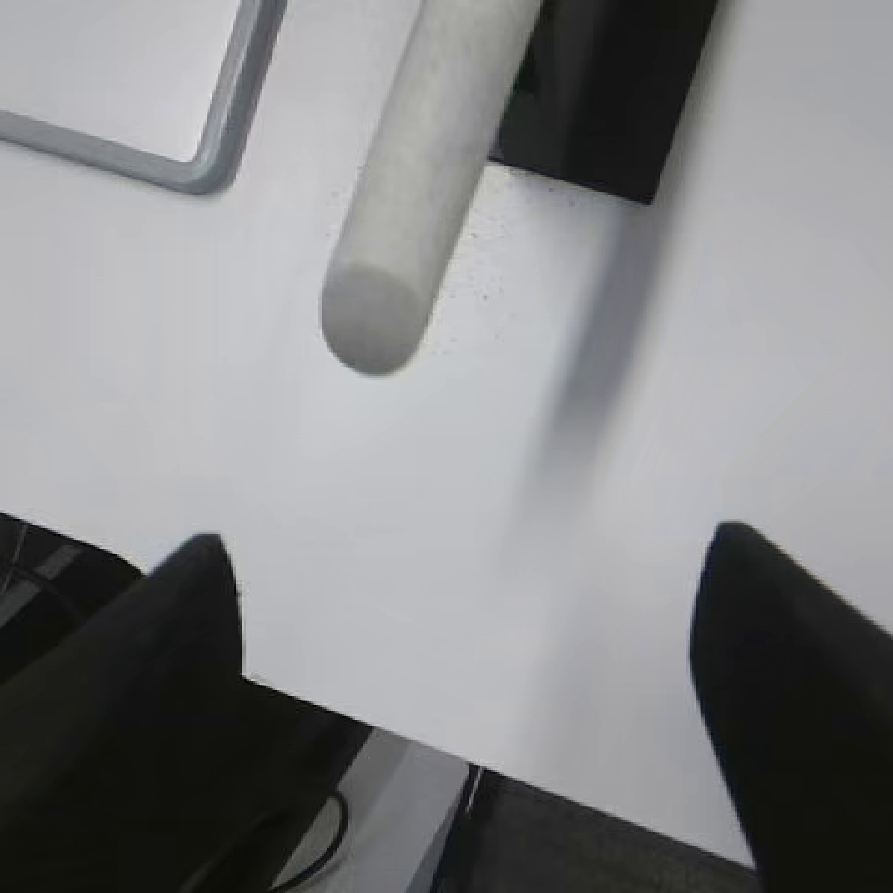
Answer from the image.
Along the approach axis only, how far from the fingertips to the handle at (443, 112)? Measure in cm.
5.3
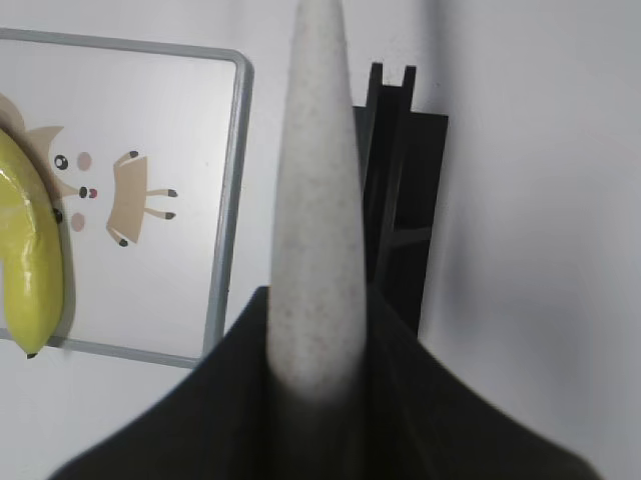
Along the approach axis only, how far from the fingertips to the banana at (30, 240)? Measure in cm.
19.6
